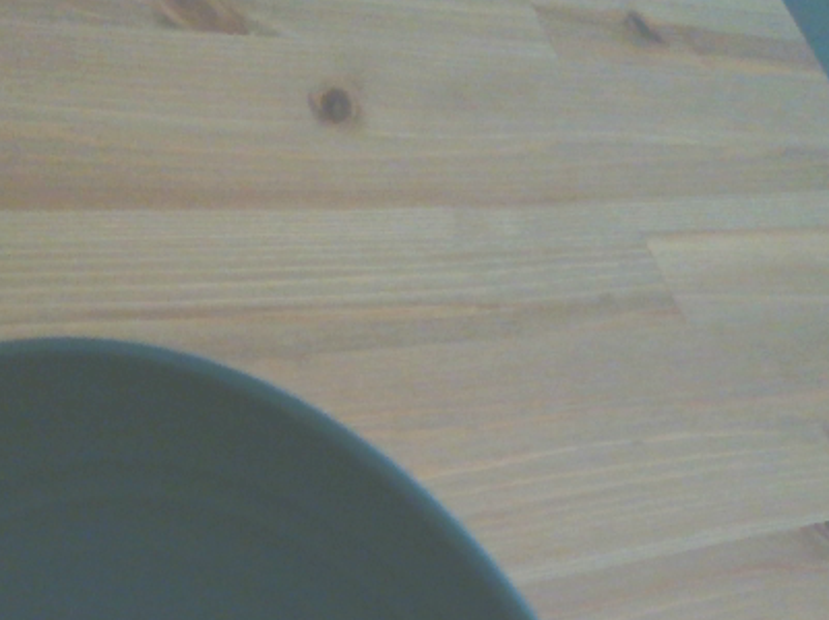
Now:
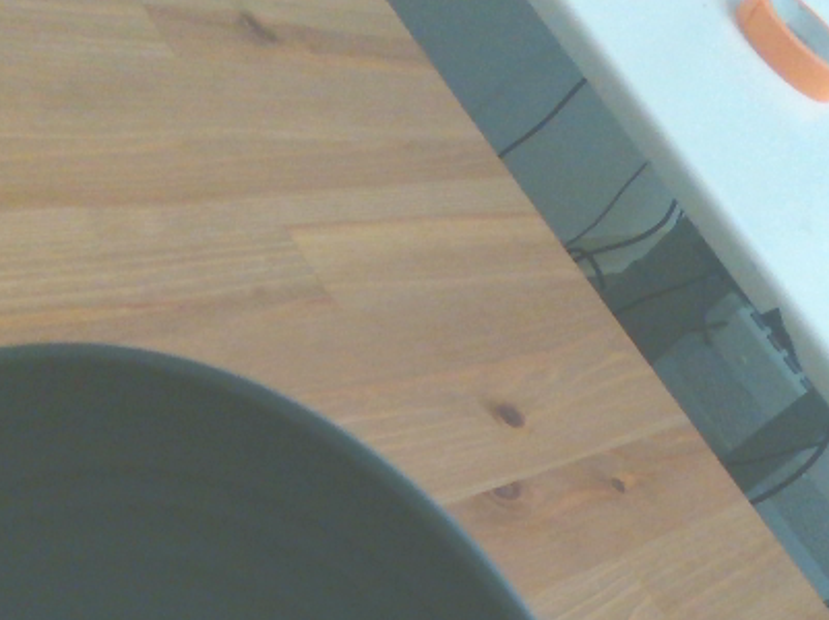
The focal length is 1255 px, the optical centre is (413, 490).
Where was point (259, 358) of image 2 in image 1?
[597, 365]
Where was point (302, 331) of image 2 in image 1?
[644, 341]
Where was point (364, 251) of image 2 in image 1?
[720, 262]
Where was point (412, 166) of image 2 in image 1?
[784, 175]
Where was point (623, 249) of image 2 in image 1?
out of view
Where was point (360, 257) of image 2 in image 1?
[715, 268]
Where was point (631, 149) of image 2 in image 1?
out of view
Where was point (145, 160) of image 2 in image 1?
[513, 161]
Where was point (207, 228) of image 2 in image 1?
[563, 231]
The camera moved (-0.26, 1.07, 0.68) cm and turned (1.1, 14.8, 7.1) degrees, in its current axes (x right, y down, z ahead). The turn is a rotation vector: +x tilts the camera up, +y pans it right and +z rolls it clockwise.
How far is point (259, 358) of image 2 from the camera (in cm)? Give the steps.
In image 1: (597, 365)
Lens distortion: small
With the camera's turn undone = (597, 365) rotated by (-1.1, -14.8, -7.1) degrees = (256, 388)
Shift in y = 388 - 358 = 30 px
Pixels from centre = 388 - 490 = -102 px
Depth = (focal length × move down - pixels from centre × move ahead) / shift = (1255 × 1.07 - (-102) × 0.68) / 30 = (1342.85 - (-69.36)) / 30 = 1412.21 / 30 = 47.1 cm
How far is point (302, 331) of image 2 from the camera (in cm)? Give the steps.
In image 1: (644, 341)
Lens distortion: small
With the camera's turn undone = (644, 341) rotated by (-1.1, -14.8, -7.1) degrees = (299, 360)
Shift in y = 360 - 331 = 29 px
Pixels from centre = 360 - 490 = -130 px
Depth = (focal length × move down - pixels from centre × move ahead) / shift = (1255 × 1.07 - (-130) × 0.68) / 29 = (1342.85 - (-88.4)) / 29 = 1431.25 / 29 = 49.4 cm
